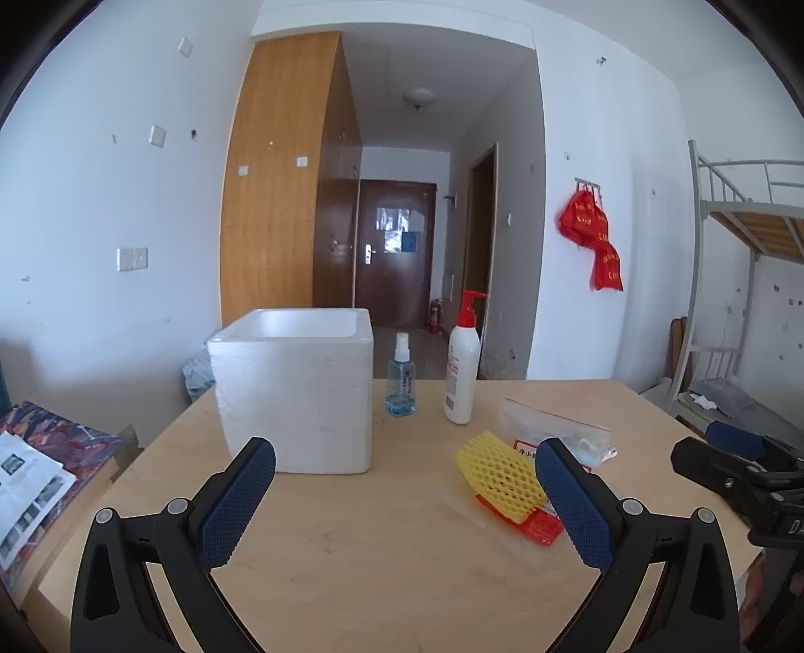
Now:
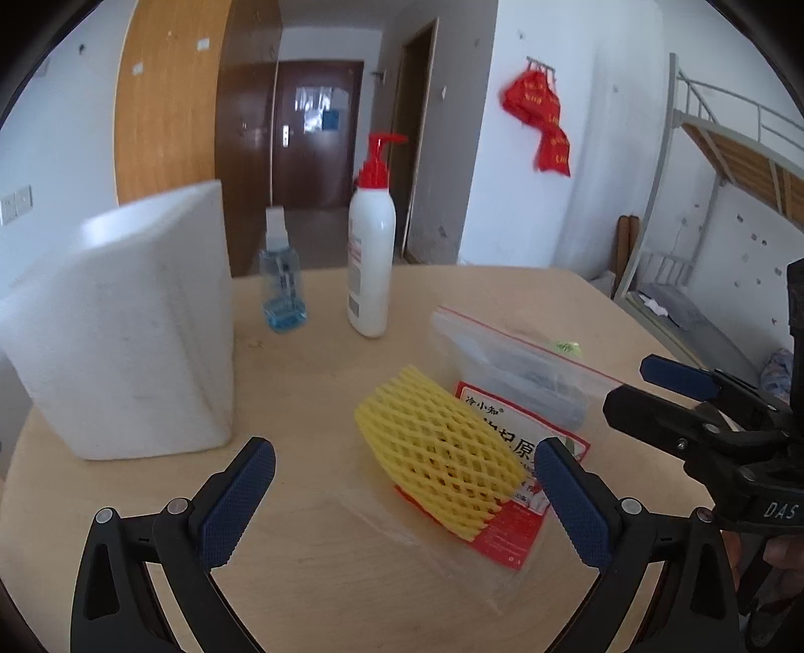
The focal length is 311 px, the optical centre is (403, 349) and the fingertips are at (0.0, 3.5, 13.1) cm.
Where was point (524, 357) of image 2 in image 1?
[560, 425]
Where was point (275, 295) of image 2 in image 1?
[394, 392]
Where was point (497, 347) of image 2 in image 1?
[536, 419]
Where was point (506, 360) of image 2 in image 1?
[547, 427]
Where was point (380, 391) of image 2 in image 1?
[470, 441]
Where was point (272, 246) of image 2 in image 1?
[398, 358]
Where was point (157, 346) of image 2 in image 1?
[352, 399]
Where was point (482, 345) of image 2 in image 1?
[528, 418]
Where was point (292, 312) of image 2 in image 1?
[405, 404]
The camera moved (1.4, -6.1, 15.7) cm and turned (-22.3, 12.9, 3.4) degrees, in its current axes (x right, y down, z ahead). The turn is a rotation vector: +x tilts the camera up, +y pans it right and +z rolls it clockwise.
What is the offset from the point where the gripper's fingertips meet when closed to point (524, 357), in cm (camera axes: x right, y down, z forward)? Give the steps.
Match in image 1: (560, 425)
Lens distortion: too large to triangulate
Depth ≈ 18.2 cm
Right of the camera ≈ 7.5 cm
Down from the camera ≈ 0.5 cm
From the fingertips = (right, down, depth) - fingertips = (7.5, 0.5, 18.2) - (0.0, 3.5, 13.1) = (7.5, -3.0, 5.1) cm
Would the fingertips close on that exact spot? no
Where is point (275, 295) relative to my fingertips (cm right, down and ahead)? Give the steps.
Match in image 1: (394, 392)
Lens distortion: too large to triangulate
Depth ≈ 29.2 cm
Right of the camera ≈ -13.0 cm
Down from the camera ≈ -5.6 cm
From the fingertips = (right, down, depth) - fingertips = (-13.0, -5.6, 29.2) - (0.0, 3.5, 13.1) = (-13.0, -9.1, 16.1) cm
Would the fingertips close on that exact spot? no
